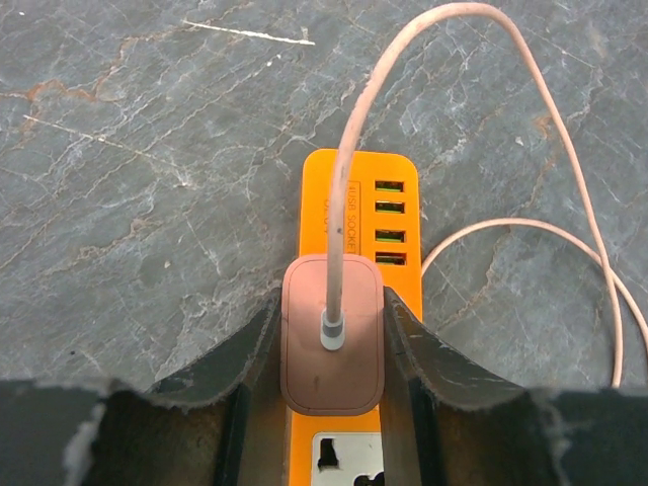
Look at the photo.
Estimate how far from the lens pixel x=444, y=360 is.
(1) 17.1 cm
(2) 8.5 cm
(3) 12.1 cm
(2) 8.5 cm
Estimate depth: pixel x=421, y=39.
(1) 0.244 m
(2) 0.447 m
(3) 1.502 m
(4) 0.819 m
(1) 0.244 m
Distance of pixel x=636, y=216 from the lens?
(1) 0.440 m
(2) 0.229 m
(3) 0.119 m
(2) 0.229 m
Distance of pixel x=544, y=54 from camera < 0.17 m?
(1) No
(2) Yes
(1) No
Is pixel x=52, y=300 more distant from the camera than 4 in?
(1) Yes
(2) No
(1) Yes
